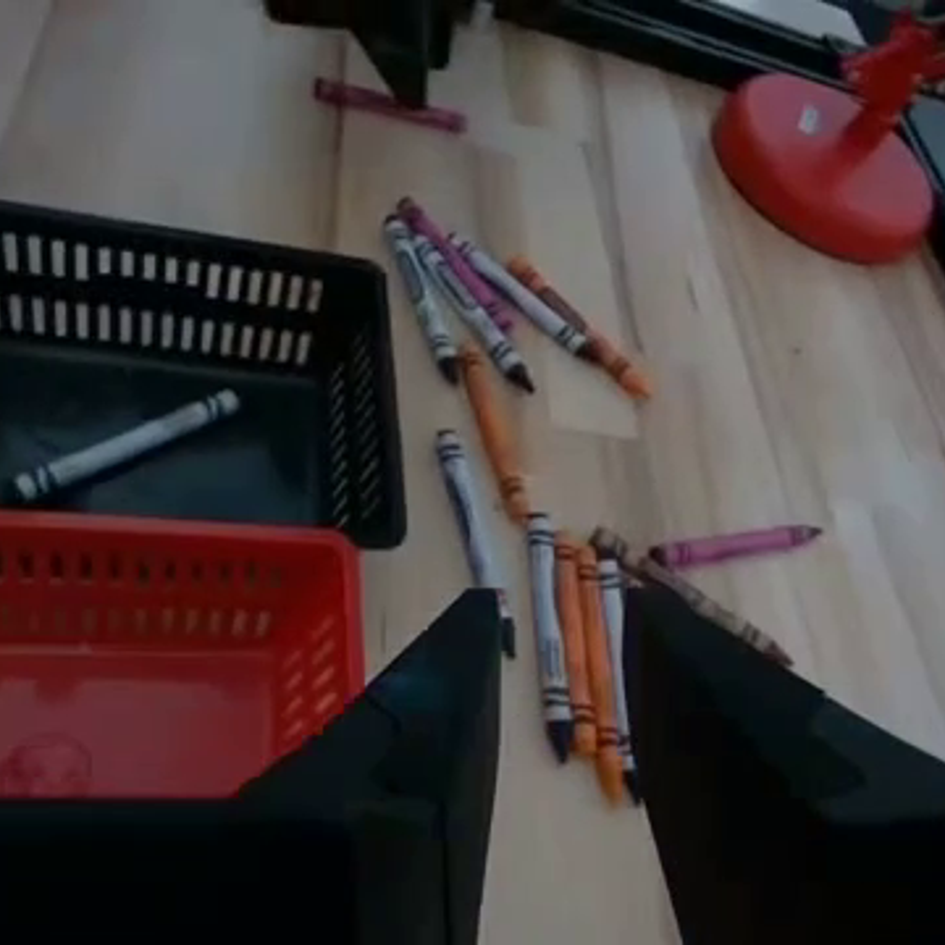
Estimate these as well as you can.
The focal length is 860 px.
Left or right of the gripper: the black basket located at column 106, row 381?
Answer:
left
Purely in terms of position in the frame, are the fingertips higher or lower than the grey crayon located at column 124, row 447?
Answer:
lower
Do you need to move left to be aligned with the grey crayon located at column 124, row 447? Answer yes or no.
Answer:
yes
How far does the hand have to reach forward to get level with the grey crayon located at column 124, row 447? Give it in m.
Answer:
0.168m
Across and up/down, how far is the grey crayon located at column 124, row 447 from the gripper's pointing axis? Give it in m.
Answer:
0.126m to the left; 0.033m down
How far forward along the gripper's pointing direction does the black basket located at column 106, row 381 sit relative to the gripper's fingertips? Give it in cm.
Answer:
19.3cm
